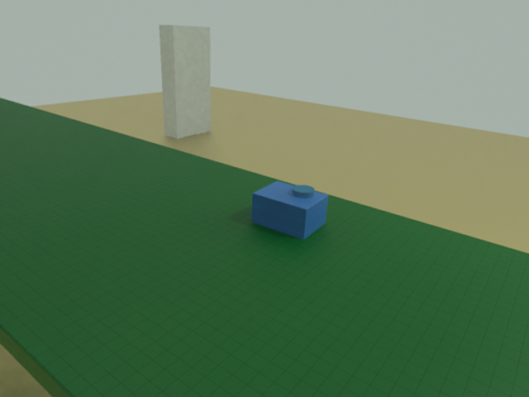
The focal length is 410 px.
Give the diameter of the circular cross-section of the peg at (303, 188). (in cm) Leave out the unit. 3.4
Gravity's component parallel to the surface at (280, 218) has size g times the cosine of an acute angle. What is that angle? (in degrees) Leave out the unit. 0
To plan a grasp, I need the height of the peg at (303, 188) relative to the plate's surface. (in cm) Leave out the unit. 0.9
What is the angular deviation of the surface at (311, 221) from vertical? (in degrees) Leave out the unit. 0
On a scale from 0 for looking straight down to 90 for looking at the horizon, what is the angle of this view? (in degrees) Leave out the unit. 67
